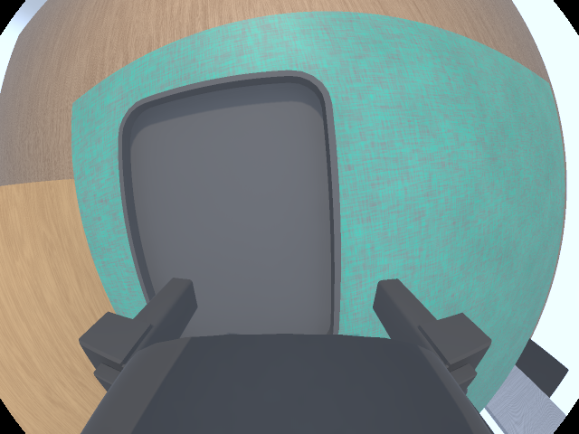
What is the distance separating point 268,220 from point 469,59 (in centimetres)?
27.0

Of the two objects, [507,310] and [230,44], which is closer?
[230,44]

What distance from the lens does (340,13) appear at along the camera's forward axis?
116 mm

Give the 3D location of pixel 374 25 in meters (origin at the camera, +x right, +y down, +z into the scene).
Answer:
(0.072, -0.163, 0.118)

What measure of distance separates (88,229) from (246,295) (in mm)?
168

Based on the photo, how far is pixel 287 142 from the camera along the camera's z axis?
13.2cm

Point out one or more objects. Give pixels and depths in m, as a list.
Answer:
- tray (237, 202): 0.138 m

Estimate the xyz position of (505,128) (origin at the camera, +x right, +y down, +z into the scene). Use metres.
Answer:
(0.245, -0.100, 0.136)

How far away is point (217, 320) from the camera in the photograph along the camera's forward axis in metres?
0.154

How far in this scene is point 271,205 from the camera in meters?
0.139

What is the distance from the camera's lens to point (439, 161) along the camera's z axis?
141 millimetres

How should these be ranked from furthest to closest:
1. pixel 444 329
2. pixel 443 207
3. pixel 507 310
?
pixel 507 310 → pixel 443 207 → pixel 444 329

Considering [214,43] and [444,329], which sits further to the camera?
[214,43]

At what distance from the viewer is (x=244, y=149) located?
5.20 inches

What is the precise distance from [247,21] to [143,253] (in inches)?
8.04

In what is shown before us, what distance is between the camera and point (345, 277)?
154 mm

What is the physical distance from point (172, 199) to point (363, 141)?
0.141 m

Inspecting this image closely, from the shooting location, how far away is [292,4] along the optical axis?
853 mm
